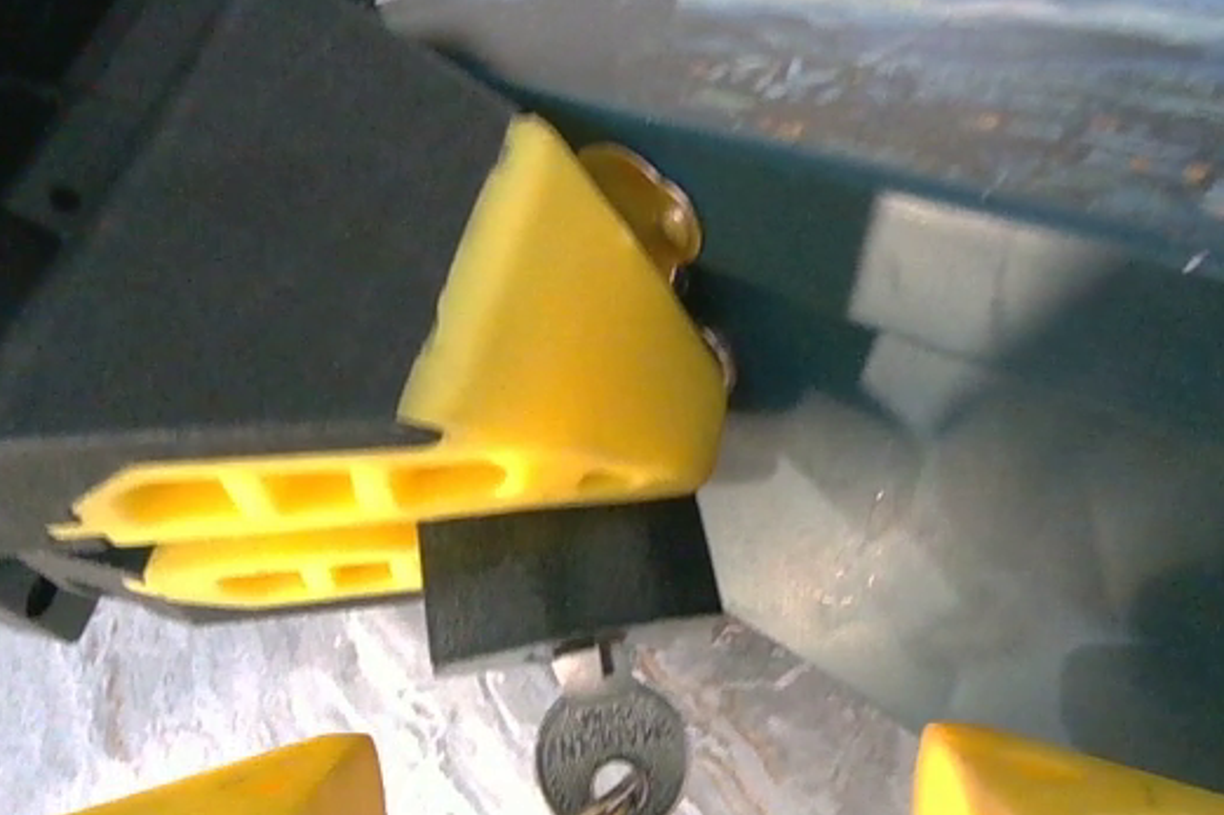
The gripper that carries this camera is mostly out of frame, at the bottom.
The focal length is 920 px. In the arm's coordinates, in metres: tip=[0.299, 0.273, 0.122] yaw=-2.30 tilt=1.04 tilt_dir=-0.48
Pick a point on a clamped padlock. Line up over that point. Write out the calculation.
Clamped padlock: at (567, 583)
Where the gripper would land: (667, 783)
Error right in the picture ≈ -0.003 m
Error up in the picture ≈ 0.017 m
Picture right, in the arm's axes = (cos(yaw), sin(yaw)) = (cos(-2.30), sin(-2.30)) = (-0.666, -0.746)
Picture up, in the arm's axes = (-sin(yaw), cos(yaw)) = (0.746, -0.666)
Move = error right × picture right + error up × picture up = -0.003 × (-0.666, -0.746) + 0.017 × (0.746, -0.666) = (0.015, -0.009) m
Target = tip + move = (0.299, 0.273) + (0.015, -0.009) = (0.314, 0.264) m
Distance to move = √(0.015² + (-0.009)²) = 0.017 m
Lined up before moving (within 0.02 m)? 0.017 < 0.02, so yes
